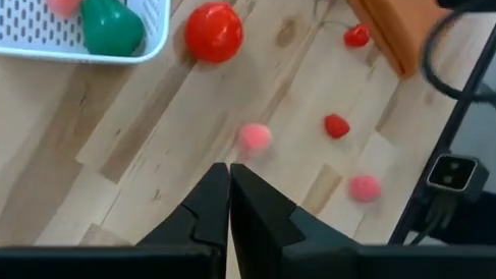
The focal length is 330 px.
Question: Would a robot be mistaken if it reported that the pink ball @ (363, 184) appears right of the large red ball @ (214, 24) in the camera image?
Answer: no

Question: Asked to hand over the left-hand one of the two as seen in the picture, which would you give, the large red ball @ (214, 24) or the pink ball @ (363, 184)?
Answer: the large red ball

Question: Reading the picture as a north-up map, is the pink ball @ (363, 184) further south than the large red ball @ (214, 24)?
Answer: yes

